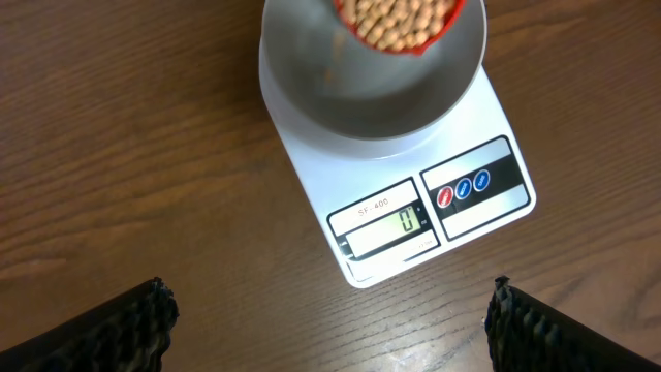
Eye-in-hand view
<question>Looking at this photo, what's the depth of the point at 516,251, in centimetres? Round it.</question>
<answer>26</answer>
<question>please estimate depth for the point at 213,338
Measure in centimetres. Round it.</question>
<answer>26</answer>
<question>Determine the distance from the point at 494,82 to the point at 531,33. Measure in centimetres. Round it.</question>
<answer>5</answer>
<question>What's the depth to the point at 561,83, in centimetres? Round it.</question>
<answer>26</answer>
